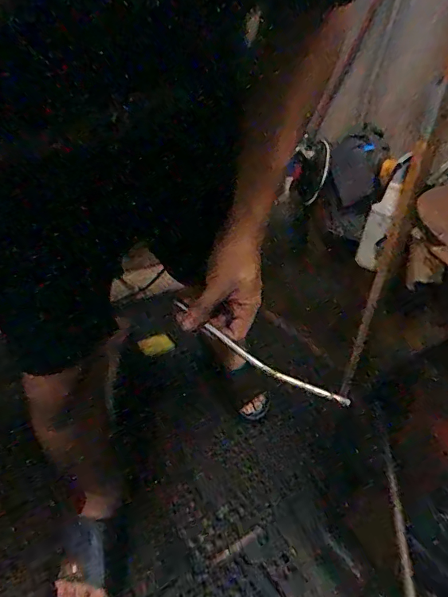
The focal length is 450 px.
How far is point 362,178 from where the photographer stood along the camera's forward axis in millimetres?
1170

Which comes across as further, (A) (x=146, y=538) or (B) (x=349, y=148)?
(B) (x=349, y=148)

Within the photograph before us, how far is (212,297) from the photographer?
18.58 inches

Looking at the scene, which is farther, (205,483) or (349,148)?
(349,148)

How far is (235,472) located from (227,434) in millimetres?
93

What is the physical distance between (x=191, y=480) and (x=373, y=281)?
654mm

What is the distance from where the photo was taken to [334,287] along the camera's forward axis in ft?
3.920

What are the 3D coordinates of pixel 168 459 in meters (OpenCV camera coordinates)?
(-0.125, 0.364, 1.016)

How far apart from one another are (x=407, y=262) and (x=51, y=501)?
935mm

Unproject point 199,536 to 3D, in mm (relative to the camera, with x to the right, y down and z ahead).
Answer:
(-49, 484, 914)

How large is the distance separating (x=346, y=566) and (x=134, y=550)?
0.407 m

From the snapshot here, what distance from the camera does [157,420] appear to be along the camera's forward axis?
1.072m

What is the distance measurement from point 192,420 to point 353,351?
0.440 metres

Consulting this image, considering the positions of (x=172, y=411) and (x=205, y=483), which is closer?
(x=205, y=483)

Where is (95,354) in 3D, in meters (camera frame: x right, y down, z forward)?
(-0.308, 0.136, 1.083)

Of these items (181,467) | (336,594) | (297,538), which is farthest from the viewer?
(181,467)

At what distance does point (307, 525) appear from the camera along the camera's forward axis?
937 millimetres

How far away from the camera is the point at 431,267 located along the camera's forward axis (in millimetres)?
1063

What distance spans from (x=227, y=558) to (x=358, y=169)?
960 millimetres

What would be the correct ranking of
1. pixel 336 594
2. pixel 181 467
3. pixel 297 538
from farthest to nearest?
pixel 181 467 > pixel 297 538 > pixel 336 594

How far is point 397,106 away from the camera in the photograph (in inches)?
43.56

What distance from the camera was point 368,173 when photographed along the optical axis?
116.1cm

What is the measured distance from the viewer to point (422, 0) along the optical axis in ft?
3.352
